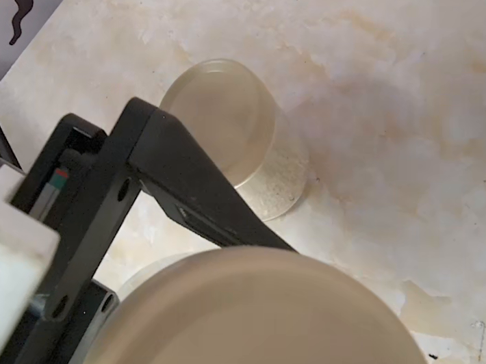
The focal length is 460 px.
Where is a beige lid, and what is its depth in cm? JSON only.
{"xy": [218, 98], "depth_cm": 30.0}
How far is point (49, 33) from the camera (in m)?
0.606
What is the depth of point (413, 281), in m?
0.321
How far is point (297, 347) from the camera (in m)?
0.096
